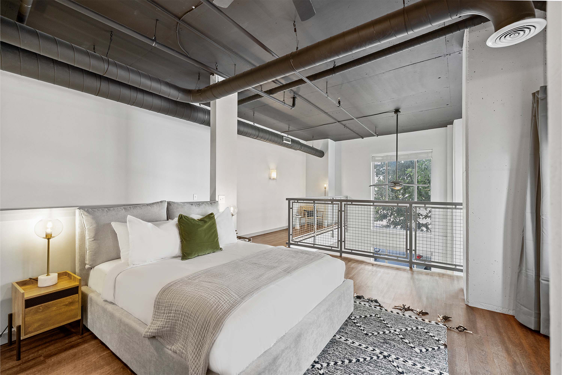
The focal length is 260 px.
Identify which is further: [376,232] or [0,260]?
[376,232]

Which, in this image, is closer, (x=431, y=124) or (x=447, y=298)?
(x=447, y=298)

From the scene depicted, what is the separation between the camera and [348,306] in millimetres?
2572

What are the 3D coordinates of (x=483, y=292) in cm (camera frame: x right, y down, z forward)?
(225, 117, 291)

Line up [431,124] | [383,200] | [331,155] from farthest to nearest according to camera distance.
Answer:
[331,155] > [431,124] > [383,200]

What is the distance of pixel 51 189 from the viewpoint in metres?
3.46

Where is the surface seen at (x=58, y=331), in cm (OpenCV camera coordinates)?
(-207, 133, 242)

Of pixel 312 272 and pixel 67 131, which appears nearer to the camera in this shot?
pixel 312 272

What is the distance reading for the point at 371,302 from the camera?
301 centimetres

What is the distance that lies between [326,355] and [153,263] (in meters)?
1.68

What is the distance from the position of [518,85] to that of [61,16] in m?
4.89

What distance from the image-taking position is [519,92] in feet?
8.93

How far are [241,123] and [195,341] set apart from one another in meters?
4.77

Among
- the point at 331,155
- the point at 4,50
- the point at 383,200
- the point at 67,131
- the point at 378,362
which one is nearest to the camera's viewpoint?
the point at 378,362

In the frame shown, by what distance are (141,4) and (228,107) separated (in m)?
1.83

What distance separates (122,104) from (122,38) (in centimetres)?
125

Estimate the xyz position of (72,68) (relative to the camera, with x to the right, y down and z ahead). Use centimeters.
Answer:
(-249, -143, 313)

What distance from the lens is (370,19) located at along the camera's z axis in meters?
2.97

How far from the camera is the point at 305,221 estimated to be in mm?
6125

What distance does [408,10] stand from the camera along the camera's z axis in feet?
7.47

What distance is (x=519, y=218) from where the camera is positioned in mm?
2736

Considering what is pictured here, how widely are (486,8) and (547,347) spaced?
9.26 ft

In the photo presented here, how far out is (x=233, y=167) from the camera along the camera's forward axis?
14.3 ft
